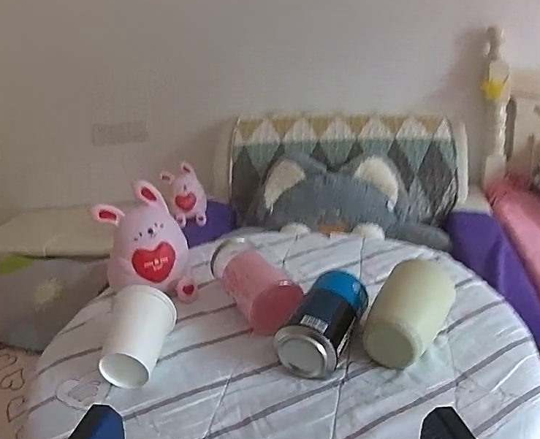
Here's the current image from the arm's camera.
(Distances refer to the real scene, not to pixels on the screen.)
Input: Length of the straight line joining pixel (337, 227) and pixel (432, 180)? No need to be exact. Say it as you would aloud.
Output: one foot
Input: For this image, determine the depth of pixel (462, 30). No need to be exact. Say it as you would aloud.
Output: four feet
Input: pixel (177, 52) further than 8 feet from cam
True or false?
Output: false
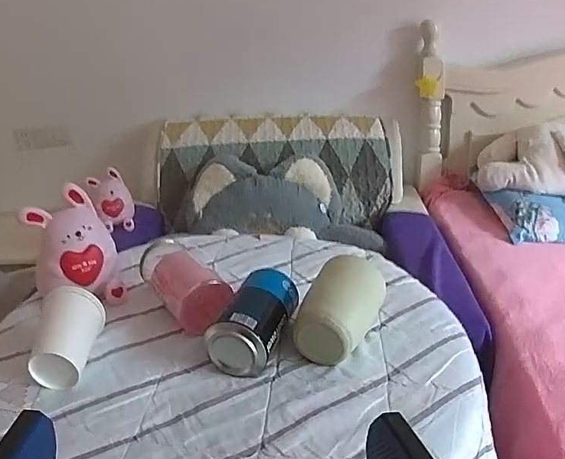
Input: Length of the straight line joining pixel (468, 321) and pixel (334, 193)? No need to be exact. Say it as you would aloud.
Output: two feet
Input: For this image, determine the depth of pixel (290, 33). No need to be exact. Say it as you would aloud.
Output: five feet
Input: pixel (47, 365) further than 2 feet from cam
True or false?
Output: false
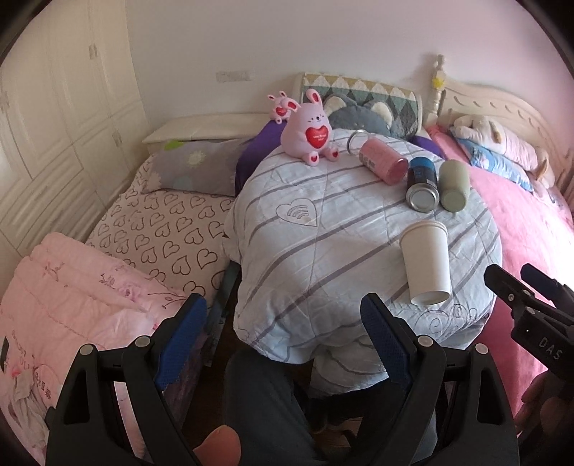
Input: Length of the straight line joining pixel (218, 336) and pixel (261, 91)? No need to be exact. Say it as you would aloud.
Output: five feet
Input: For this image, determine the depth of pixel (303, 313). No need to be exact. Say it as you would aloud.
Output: one foot
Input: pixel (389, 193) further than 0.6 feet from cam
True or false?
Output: true
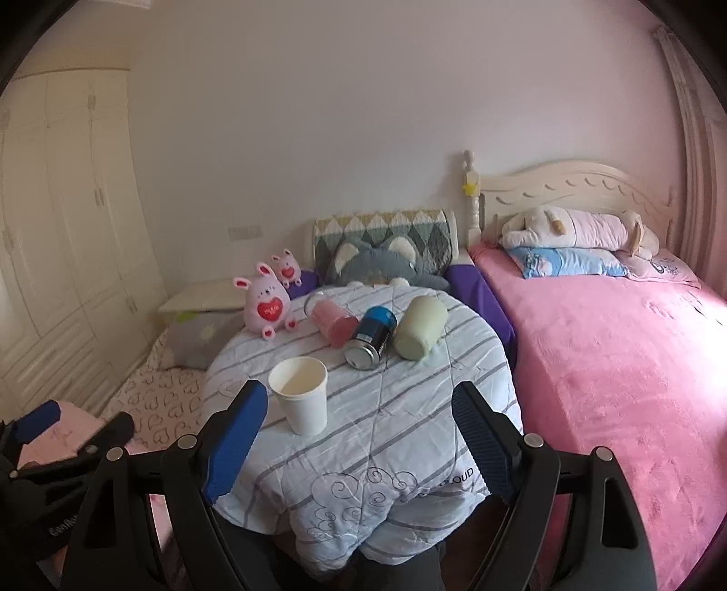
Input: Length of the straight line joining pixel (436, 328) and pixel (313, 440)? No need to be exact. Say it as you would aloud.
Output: one foot
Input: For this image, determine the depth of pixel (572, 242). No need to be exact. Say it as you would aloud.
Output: three feet
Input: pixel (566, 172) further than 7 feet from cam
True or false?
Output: false
